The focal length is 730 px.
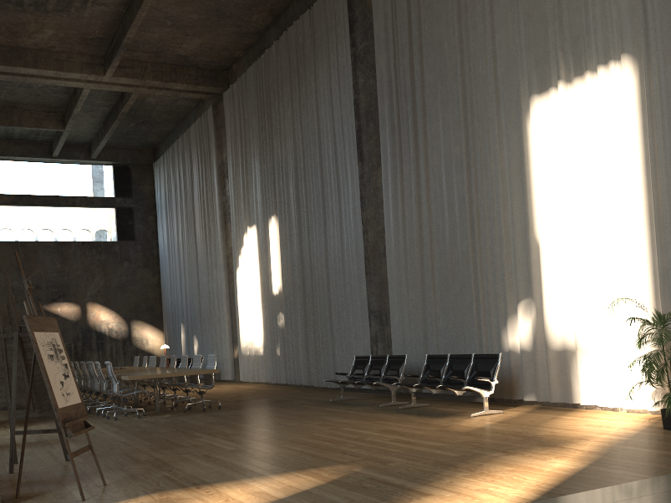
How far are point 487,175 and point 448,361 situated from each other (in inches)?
116

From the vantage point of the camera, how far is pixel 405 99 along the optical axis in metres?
13.7

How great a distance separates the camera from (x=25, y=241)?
28.1 meters

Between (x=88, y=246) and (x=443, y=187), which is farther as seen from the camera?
(x=88, y=246)

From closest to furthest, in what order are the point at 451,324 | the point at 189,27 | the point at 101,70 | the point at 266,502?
the point at 266,502, the point at 451,324, the point at 189,27, the point at 101,70

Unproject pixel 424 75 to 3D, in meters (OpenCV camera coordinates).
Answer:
(1.56, -3.04, 13.18)

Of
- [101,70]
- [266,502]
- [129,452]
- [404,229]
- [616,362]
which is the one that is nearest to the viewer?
[266,502]

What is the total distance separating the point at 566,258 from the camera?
398 inches

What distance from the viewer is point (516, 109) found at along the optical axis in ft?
36.3

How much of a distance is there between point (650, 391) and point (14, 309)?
24.2ft

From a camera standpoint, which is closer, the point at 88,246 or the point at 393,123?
the point at 393,123

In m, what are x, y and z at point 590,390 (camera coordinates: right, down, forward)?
(3.40, 1.85, 9.69)

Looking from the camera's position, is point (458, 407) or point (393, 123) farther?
point (393, 123)

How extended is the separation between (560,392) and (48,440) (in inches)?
283

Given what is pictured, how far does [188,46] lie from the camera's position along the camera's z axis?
20.6m

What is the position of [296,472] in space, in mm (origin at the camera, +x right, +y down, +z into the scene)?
(-354, 1993, 6472)

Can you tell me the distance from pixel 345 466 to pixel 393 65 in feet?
30.0

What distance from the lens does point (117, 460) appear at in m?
7.82

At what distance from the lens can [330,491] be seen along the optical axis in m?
5.57

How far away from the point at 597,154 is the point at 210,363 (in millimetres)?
7739

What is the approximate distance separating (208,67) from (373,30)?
28.9ft

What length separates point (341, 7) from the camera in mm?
15905

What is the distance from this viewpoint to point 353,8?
15.8 metres
